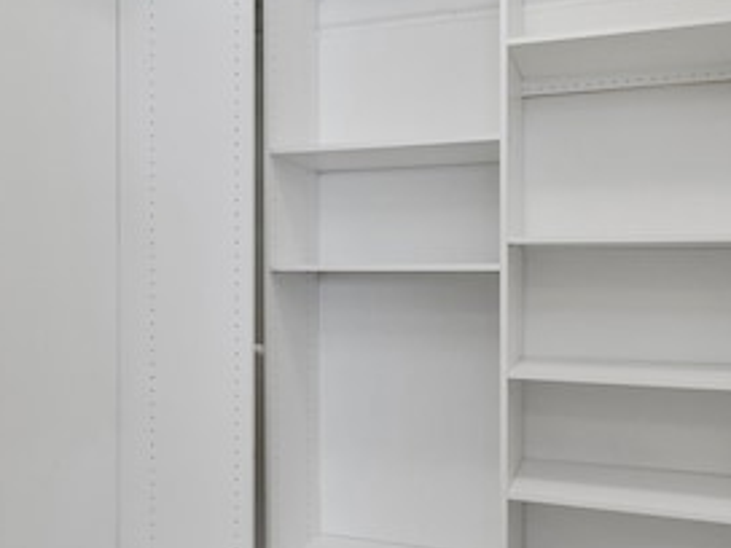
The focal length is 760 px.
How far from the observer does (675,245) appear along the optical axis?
1.98 m

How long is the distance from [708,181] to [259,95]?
4.25ft

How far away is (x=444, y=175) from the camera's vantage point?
234 centimetres

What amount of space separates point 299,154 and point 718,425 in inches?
54.1

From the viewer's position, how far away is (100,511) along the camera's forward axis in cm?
184

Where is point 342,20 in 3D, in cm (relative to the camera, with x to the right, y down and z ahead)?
(-8, -81, 244)

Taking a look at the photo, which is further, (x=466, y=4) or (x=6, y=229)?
(x=466, y=4)

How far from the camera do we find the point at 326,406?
2465mm

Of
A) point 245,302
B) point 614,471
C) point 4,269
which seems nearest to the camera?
point 4,269

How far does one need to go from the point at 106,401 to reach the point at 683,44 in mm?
1684

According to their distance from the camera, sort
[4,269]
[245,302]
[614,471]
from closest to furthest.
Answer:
1. [4,269]
2. [245,302]
3. [614,471]

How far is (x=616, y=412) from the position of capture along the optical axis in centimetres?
219

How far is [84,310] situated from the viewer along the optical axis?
1.78 m

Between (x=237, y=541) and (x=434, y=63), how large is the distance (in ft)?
4.91

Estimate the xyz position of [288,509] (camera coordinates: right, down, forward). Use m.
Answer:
(-0.23, 0.70, 2.25)

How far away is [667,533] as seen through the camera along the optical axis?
2.16 m

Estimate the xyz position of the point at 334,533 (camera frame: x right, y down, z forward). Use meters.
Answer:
(-0.11, 0.85, 2.46)

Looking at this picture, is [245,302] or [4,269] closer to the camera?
[4,269]

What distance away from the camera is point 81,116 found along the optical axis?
177 cm

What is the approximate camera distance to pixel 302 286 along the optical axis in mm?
2360

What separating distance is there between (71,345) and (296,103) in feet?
3.32

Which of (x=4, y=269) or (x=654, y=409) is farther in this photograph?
(x=654, y=409)

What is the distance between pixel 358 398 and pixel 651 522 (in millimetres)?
917
